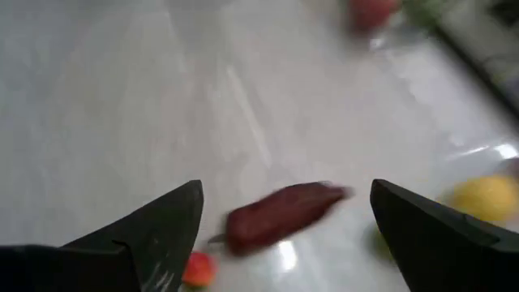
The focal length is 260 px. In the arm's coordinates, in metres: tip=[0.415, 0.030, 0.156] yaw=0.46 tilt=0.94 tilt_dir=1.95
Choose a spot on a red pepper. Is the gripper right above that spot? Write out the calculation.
Red pepper: at (262, 222)
Where the gripper would land: (255, 260)
Offset right in the image: about 0.003 m
Offset up in the image: about 0.023 m
Image right, in the arm's axes = (cos(yaw), sin(yaw)) = (cos(0.46), sin(0.46)) = (0.896, 0.444)
Image up, in the arm's axes = (-sin(yaw), cos(yaw)) = (-0.444, 0.896)
Move = offset right * image right + offset up * image up = 0.003 * (0.896, 0.444) + 0.023 * (-0.444, 0.896) = (-0.008, 0.022) m
Goal = tip + move = (0.415, 0.030) + (-0.008, 0.022) = (0.407, 0.052) m
Distance to move = sqrt((-0.008)^2 + 0.022^2) = 0.023 m
Lined up (within 0.02 m)? 0.023 >= 0.02, so no
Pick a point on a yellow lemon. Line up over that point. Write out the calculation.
Yellow lemon: at (483, 198)
Where the gripper would land: (255, 260)
Offset right in the image: about 0.215 m
Offset up in the image: about 0.052 m
Image right, in the arm's axes = (cos(yaw), sin(yaw)) = (cos(0.46), sin(0.46)) = (0.896, 0.444)
Image up, in the arm's axes = (-sin(yaw), cos(yaw)) = (-0.444, 0.896)
Move = offset right * image right + offset up * image up = 0.215 * (0.896, 0.444) + 0.052 * (-0.444, 0.896) = (0.170, 0.142) m
Goal = tip + move = (0.415, 0.030) + (0.170, 0.142) = (0.585, 0.172) m
Distance to move = sqrt(0.170^2 + 0.142^2) = 0.222 m
Lined up to begin with (within 0.02 m)? 0.222 >= 0.02, so no
